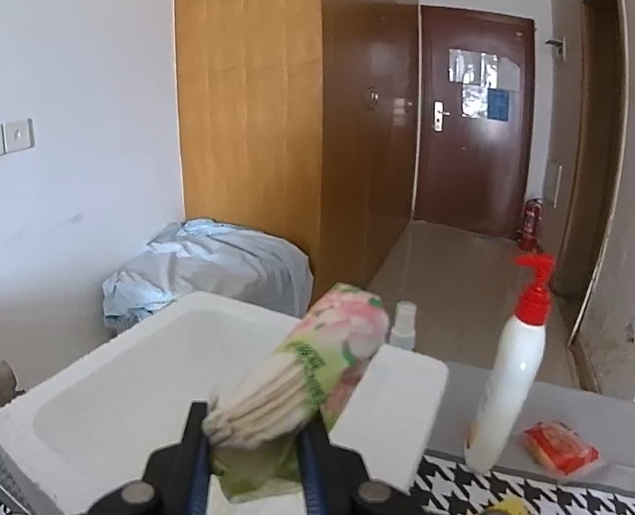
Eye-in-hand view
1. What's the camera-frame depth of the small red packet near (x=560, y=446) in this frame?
0.321 m.
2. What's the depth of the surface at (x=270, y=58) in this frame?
1.292 m.
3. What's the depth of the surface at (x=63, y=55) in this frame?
0.939 m.
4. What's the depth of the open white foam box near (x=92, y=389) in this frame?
0.185 m.
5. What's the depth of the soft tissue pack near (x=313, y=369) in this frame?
0.108 m.
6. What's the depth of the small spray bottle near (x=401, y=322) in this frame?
0.349 m.
